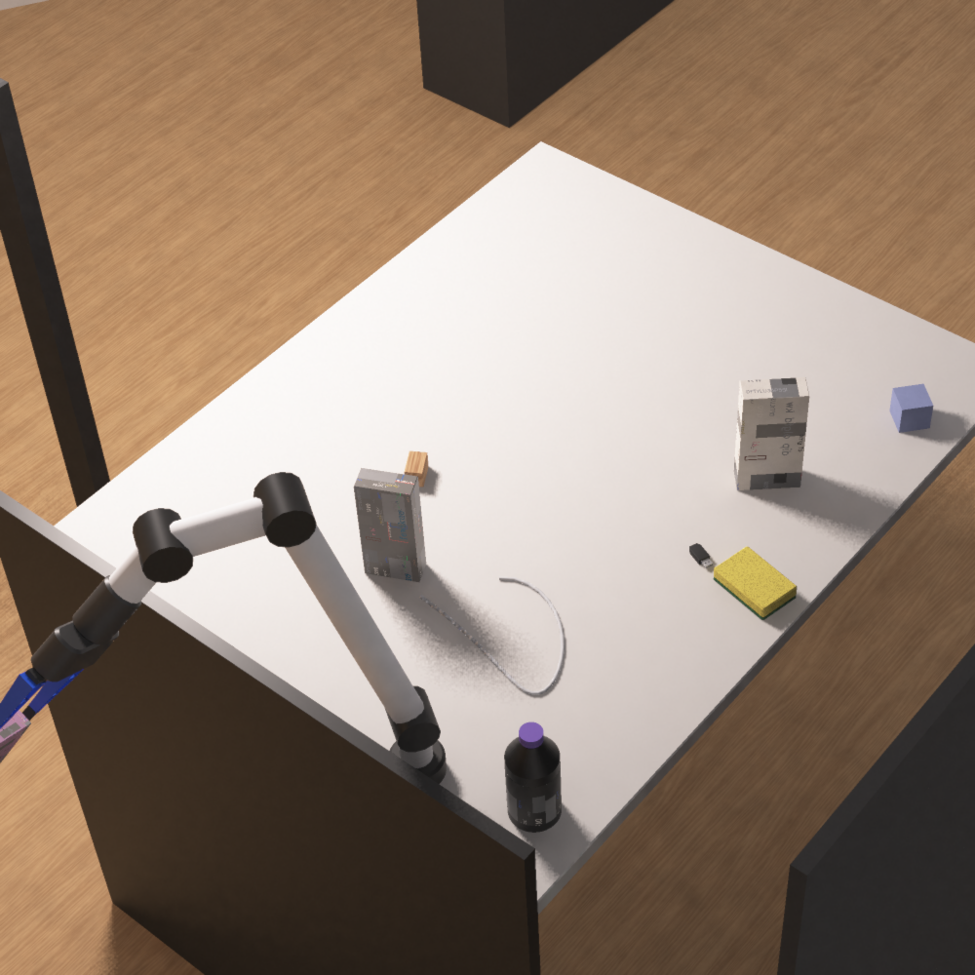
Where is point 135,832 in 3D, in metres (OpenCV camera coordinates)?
(-0.560, 0.548, 3.254)

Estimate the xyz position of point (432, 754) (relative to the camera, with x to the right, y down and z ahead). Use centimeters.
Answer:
(-7.0, 33.8, 259.9)

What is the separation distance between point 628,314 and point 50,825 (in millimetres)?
1421

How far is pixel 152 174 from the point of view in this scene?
4.989 m

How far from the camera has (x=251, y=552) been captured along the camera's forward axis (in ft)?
9.529

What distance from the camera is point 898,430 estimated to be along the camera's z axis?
9.884 ft

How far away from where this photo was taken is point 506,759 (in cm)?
249.6

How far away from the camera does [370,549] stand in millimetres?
2826

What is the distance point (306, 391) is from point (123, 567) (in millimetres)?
923

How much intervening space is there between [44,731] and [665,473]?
1467mm

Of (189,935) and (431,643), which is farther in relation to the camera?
(189,935)

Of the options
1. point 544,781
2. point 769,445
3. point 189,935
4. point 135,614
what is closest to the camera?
point 544,781

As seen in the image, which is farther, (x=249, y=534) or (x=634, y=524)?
(x=634, y=524)

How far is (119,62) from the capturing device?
5317 mm

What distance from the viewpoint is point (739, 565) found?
281.6cm

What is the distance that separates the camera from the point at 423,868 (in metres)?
2.576

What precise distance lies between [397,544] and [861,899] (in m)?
0.886
